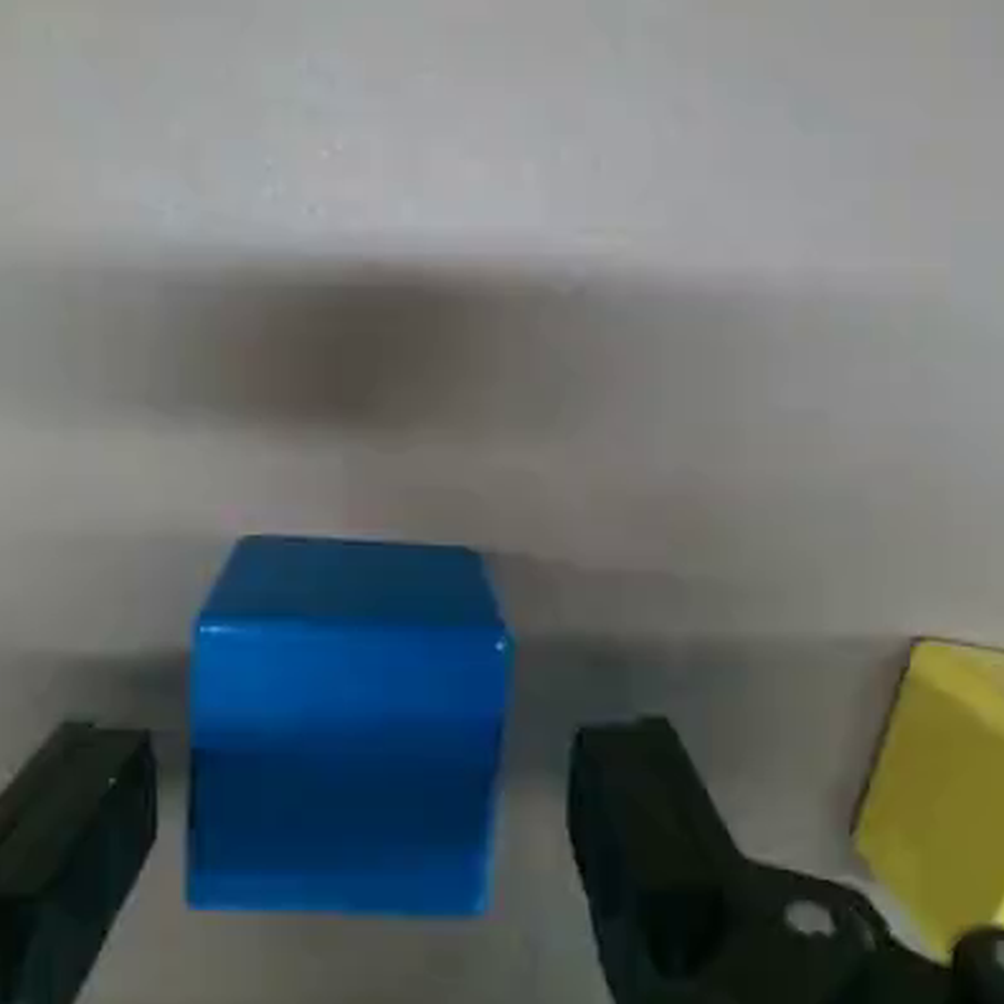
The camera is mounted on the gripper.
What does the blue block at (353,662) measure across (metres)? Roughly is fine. 0.05
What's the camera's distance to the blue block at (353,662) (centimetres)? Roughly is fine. 15
